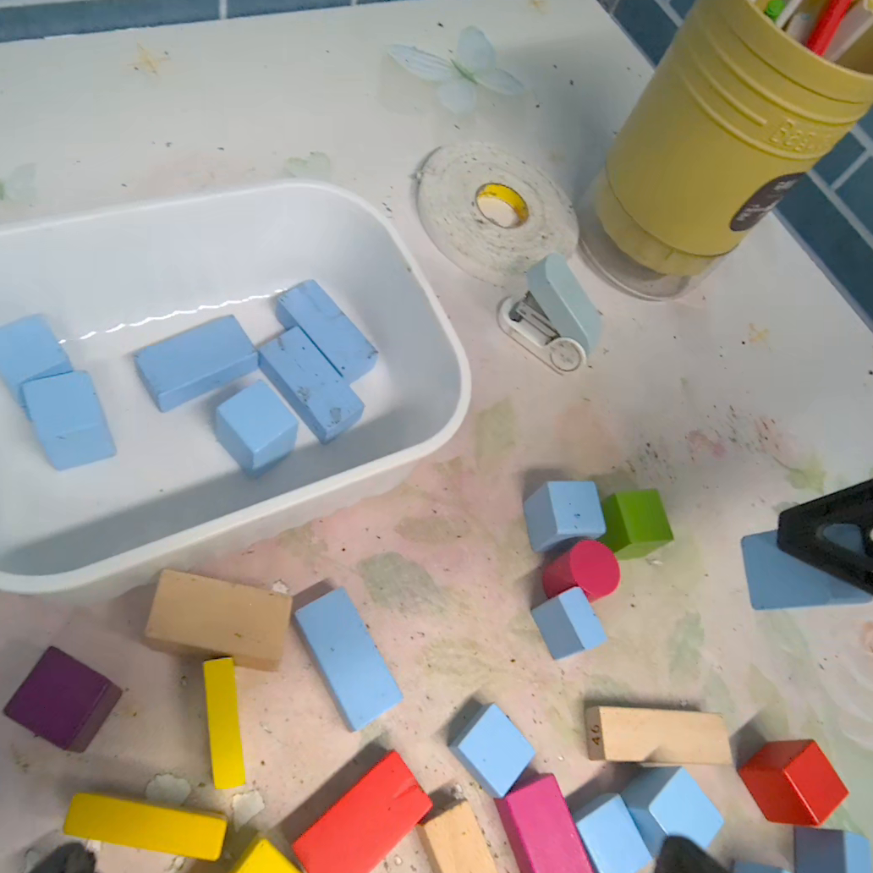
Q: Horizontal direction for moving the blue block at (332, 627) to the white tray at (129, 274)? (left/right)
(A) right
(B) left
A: B
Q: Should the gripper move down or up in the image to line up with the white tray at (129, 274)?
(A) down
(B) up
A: B
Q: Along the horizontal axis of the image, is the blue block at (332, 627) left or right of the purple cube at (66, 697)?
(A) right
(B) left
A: A
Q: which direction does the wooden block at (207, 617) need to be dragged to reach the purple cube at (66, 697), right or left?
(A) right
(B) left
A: B
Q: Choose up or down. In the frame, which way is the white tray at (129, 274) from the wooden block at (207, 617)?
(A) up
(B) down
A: A
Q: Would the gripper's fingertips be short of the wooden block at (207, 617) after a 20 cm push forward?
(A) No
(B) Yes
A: A
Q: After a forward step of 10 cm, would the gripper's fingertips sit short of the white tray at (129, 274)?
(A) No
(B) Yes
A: B
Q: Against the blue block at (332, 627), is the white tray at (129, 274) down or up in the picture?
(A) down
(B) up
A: B
